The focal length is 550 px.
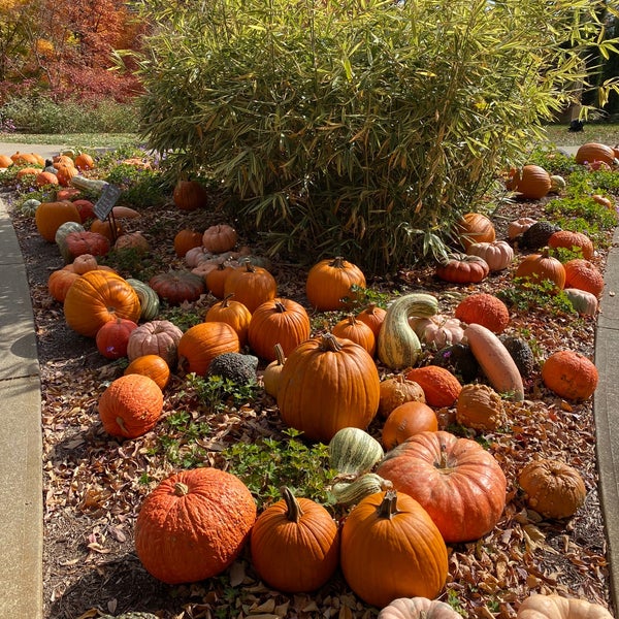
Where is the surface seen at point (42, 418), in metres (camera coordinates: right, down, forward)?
(-1.48, 0.60, 3.03)

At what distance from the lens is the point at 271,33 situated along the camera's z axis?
154 inches

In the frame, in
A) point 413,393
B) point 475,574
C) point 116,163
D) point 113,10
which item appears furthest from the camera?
point 113,10

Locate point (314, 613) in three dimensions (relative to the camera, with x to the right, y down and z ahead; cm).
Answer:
(2, 109, 196)

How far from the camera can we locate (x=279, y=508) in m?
2.06

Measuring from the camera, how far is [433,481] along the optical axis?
2.21m

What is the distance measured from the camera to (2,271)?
16.2 ft

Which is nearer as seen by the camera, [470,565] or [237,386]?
[470,565]

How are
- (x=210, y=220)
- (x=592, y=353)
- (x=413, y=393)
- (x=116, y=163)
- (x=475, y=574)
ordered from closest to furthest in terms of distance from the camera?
(x=475, y=574)
(x=413, y=393)
(x=592, y=353)
(x=210, y=220)
(x=116, y=163)

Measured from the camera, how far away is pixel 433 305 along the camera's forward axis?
137 inches

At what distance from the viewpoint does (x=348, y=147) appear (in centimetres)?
412

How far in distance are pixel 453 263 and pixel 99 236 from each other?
3.20 meters

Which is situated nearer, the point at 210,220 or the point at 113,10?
the point at 210,220

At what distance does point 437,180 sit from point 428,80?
751 mm

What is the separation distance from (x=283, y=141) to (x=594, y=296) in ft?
8.98

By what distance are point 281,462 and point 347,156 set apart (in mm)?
2429

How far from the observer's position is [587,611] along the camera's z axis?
1.70 m

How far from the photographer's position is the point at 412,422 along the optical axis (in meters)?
2.63

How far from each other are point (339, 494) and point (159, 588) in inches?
30.5

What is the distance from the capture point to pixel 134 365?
3146 mm

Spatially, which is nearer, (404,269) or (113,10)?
(404,269)

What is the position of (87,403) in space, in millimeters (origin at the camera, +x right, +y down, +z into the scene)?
(-1291, 548, 3170)

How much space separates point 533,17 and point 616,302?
2.34m
